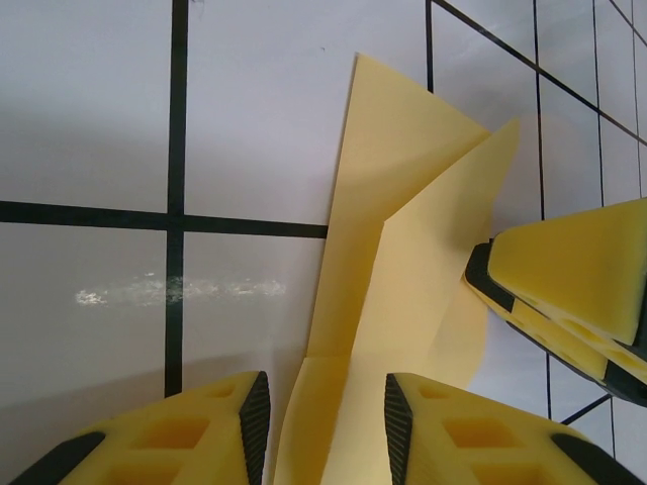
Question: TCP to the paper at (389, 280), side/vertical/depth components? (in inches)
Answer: Right 0.8 in, then up 0.2 in, then forward 1.7 in

